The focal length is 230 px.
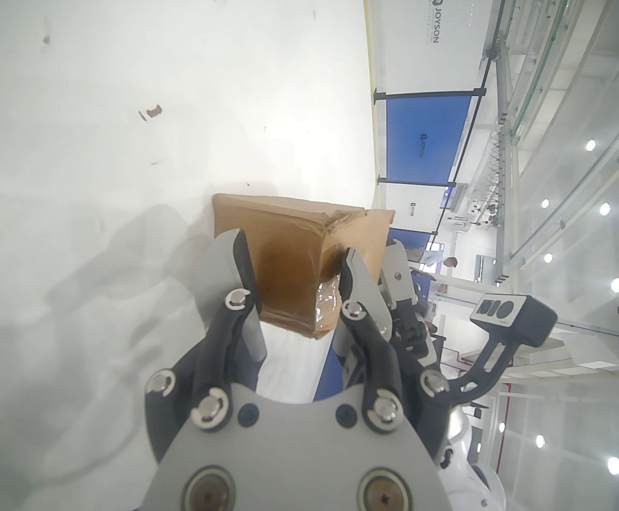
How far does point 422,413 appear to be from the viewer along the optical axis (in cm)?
6.5

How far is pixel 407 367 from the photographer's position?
7.8cm

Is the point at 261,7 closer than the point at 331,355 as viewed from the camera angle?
Yes

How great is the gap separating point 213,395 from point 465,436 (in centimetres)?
23.8

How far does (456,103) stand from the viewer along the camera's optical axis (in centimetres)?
240.8

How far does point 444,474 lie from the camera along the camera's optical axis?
0.173 m

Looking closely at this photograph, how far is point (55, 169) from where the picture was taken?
0.256 feet

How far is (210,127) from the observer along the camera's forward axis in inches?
5.35

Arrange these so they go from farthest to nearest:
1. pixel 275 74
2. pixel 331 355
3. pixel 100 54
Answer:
pixel 331 355 > pixel 275 74 > pixel 100 54

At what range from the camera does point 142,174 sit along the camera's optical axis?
0.351 ft

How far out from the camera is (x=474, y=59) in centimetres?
202.7

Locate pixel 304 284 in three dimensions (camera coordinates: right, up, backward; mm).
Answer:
(2, -15, -122)

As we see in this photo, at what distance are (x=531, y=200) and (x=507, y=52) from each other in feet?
9.263

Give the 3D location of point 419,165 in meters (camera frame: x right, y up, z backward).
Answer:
(1.692, 1.273, -3.247)

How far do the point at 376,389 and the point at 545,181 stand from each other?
6.366m

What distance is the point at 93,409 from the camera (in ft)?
0.340

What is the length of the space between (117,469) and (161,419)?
0.114m

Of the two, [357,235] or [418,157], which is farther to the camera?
[418,157]

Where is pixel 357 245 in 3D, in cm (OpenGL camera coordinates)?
(3.5, 0.6, -14.2)

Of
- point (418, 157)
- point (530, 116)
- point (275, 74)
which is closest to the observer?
point (275, 74)

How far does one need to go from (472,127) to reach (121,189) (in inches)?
142.68

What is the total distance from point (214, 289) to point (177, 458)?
2.40 inches

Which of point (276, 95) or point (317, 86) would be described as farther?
point (317, 86)
